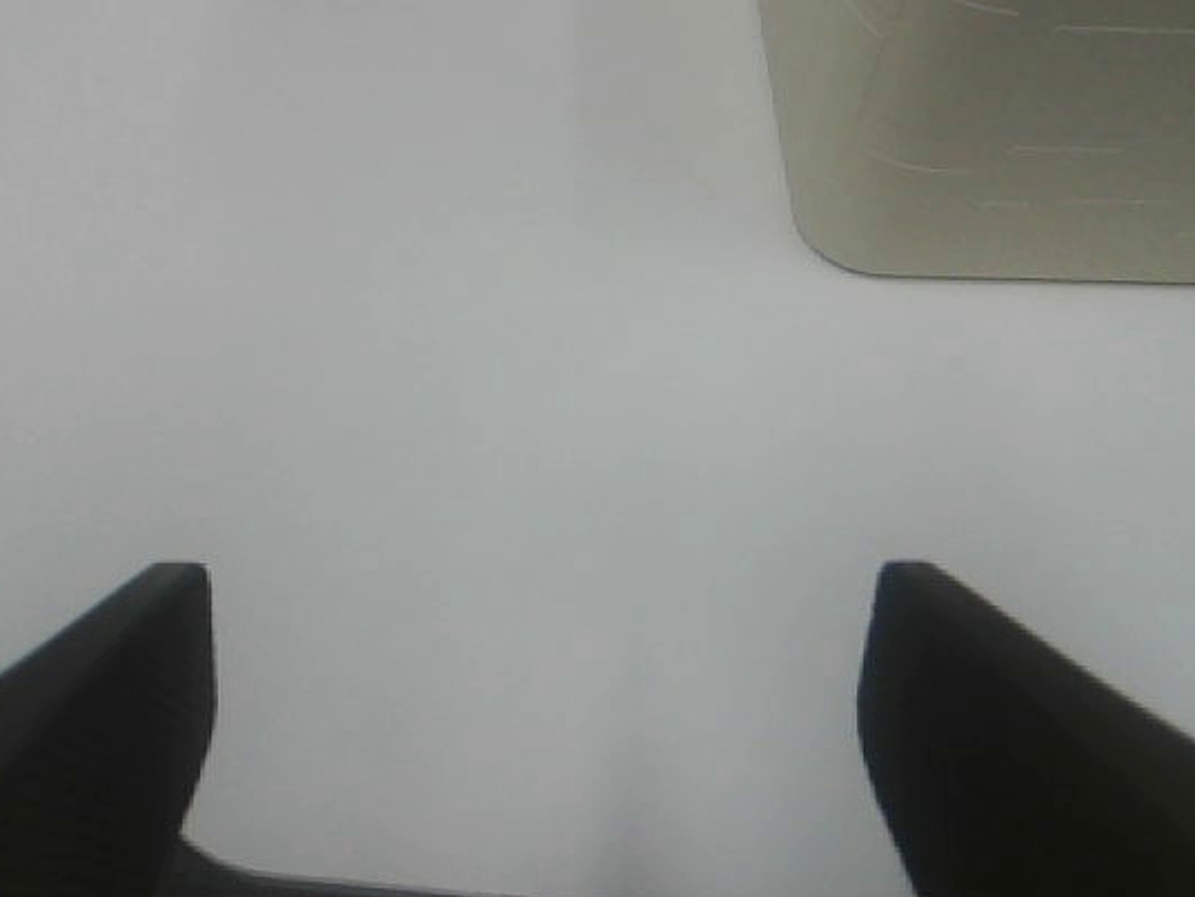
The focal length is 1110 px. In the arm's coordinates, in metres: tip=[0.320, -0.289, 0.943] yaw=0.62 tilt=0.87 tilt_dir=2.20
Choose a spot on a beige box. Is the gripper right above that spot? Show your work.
Beige box: at (1006, 61)
Where the gripper would land: (523, 851)
Gap right in the picture ≈ 0.142 m
Gap up in the picture ≈ 0.208 m
Picture right, in the arm's axes = (cos(yaw), sin(yaw)) = (cos(0.62), sin(0.62)) = (0.814, 0.581)
Picture up, in the arm's axes = (-sin(yaw), cos(yaw)) = (-0.581, 0.814)
Move = gap right * picture right + gap up * picture up = 0.142 * (0.814, 0.581) + 0.208 * (-0.581, 0.814) = (-0.005, 0.252) m
Target = tip + move = (0.320, -0.289) + (-0.005, 0.252) = (0.315, -0.037) m
Distance to move = sqrt((-0.005)^2 + 0.252^2) = 0.252 m
Lined up (within 0.02 m)? 0.252 >= 0.02, so no
